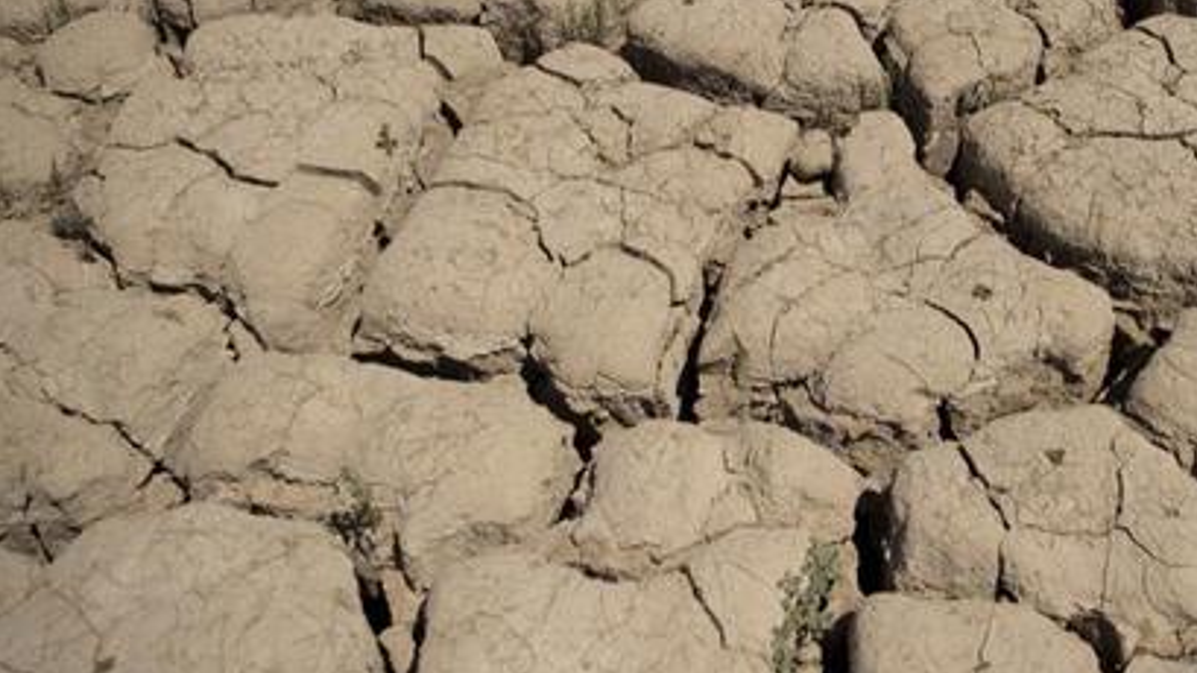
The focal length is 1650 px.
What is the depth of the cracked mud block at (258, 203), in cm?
100.6
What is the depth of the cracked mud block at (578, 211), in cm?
97.2
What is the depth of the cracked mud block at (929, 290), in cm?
92.0
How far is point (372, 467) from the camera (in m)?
0.882
